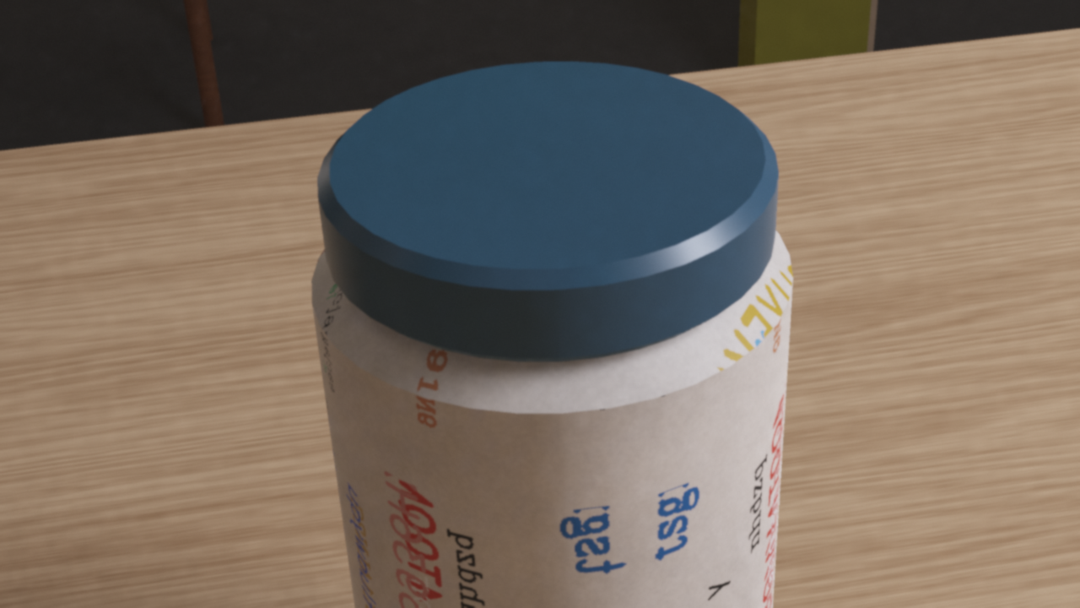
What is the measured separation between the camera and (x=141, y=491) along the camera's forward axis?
392 millimetres

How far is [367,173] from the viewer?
228 mm

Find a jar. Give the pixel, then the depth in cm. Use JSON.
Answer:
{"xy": [555, 343], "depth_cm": 20.9}

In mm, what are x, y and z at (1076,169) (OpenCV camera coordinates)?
(176, -44, 511)

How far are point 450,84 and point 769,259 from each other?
0.201 ft

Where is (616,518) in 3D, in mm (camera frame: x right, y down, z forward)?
(11, 31, 223)

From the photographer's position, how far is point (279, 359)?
43.7 cm

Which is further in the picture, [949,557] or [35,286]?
[35,286]

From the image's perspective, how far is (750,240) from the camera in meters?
0.217

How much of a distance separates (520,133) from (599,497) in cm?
5.7

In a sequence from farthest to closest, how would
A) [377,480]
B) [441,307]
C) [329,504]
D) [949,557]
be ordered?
[329,504] > [949,557] > [377,480] > [441,307]

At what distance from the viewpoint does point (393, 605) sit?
24.7cm

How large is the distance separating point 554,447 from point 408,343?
0.025 m

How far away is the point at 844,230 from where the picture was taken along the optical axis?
48.4cm

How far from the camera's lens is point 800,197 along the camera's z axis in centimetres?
50.2

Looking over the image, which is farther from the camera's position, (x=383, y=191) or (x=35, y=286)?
(x=35, y=286)

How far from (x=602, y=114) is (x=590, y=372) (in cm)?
4.8

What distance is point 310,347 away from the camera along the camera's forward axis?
44.2 cm
